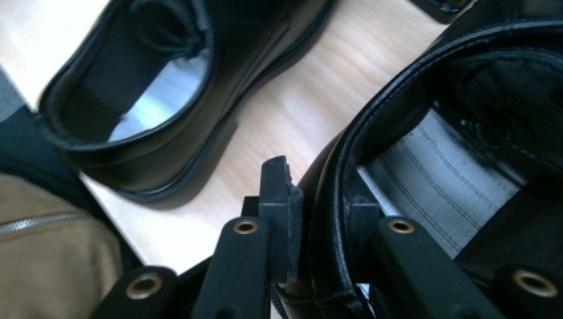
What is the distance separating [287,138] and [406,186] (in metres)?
0.10

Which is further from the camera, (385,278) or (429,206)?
(429,206)

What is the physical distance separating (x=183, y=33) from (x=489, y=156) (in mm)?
225

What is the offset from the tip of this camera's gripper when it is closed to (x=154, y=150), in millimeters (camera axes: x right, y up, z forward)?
(-76, 11, 41)

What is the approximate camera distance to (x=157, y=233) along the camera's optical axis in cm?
21.5

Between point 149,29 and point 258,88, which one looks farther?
point 258,88

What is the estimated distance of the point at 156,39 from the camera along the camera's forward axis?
19.1cm

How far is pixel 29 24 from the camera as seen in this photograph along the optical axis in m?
0.27

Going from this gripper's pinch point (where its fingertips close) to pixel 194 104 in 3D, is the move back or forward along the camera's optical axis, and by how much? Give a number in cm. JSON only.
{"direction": "forward", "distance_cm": 4.1}

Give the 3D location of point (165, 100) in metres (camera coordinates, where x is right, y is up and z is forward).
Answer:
(-0.088, 0.045, 0.220)

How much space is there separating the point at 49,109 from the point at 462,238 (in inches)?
10.23

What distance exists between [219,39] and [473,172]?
19.3 cm

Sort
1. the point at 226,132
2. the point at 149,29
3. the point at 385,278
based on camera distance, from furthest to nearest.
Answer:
the point at 226,132
the point at 149,29
the point at 385,278

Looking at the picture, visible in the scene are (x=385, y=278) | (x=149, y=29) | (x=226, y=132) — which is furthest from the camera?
(x=226, y=132)

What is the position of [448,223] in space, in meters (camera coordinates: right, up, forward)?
(0.117, -0.045, 0.201)

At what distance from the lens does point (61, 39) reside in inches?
10.42

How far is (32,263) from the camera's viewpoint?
0.24 meters

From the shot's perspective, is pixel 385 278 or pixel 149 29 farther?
pixel 149 29

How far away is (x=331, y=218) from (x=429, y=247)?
0.080ft

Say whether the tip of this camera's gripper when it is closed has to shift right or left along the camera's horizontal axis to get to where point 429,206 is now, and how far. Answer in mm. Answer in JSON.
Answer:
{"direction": "right", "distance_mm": 97}

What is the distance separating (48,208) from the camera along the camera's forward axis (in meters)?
0.28

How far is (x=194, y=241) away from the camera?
0.21 meters

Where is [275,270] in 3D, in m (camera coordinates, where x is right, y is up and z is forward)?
(-0.001, -0.029, 0.076)

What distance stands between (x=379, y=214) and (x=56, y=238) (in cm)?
30.3

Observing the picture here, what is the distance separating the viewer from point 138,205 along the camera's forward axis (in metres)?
0.22

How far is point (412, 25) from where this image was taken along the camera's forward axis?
0.24 m

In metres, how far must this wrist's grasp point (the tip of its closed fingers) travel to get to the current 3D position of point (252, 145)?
0.12
